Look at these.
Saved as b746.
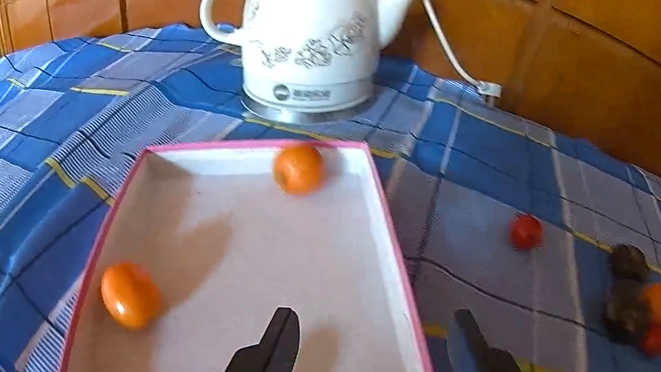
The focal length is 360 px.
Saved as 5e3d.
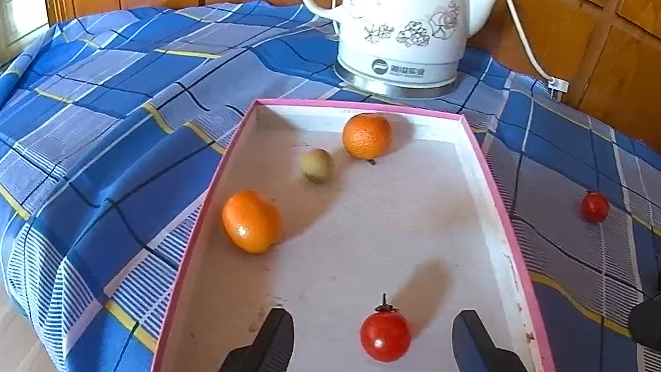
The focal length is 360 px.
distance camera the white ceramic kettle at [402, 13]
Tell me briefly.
Depth: 31cm.
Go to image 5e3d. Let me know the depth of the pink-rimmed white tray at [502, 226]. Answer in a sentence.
Its depth is about 22cm.
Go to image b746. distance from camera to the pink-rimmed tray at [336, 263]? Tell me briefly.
Depth: 23cm.
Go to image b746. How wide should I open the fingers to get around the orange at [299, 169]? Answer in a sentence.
It's about 4cm across.
